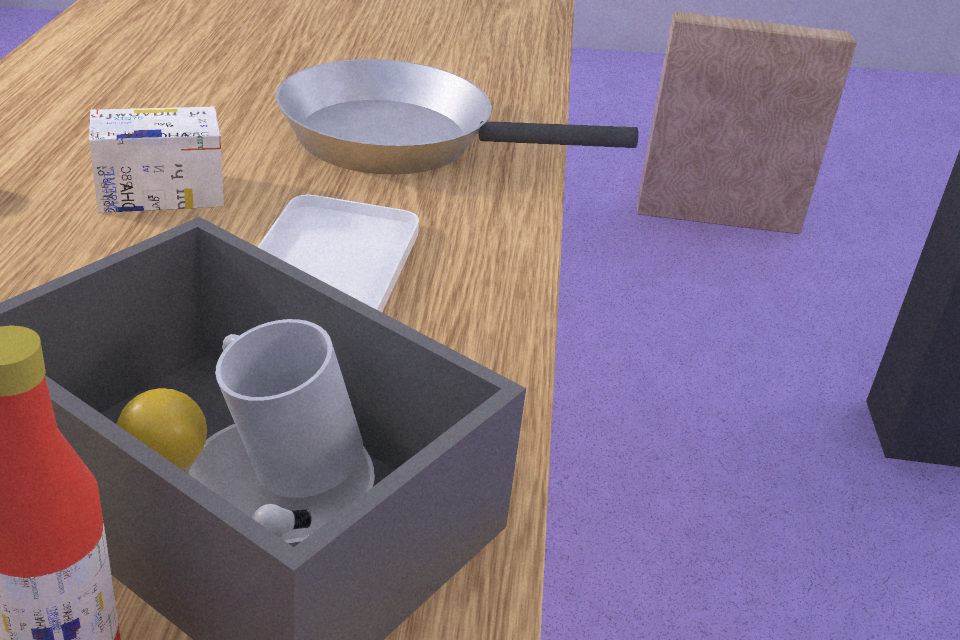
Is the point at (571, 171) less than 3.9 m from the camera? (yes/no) yes
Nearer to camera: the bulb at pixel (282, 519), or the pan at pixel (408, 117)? bulb
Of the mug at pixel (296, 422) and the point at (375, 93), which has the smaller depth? mug at pixel (296, 422)
